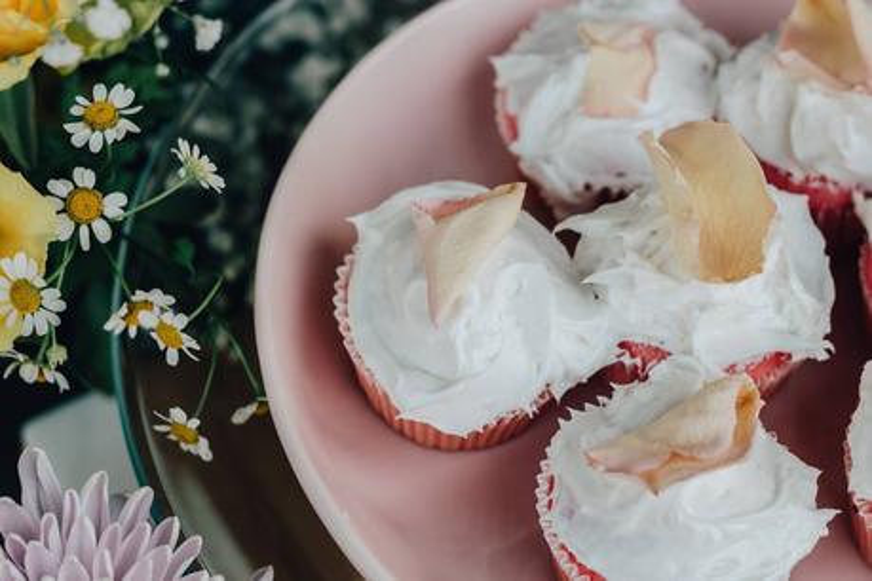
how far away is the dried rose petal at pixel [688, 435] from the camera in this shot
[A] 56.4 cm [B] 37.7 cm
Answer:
A
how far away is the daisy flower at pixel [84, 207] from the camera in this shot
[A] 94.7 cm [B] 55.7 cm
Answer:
B
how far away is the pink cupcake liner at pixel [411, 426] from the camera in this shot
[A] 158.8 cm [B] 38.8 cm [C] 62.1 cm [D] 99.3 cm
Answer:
C
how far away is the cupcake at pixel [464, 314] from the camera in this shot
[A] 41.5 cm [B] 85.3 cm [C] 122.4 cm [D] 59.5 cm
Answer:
D
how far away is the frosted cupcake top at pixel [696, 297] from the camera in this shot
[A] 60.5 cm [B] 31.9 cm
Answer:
A
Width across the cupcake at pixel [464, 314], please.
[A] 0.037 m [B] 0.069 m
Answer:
B
